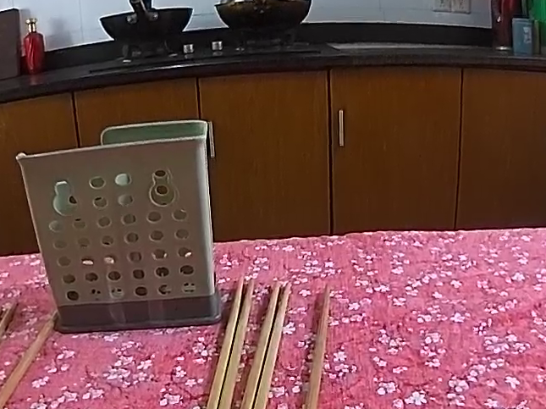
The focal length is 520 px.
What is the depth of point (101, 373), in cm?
33.1
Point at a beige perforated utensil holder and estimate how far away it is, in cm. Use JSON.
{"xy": [120, 209], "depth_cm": 34.5}
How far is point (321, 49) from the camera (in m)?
1.530
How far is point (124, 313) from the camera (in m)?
0.383
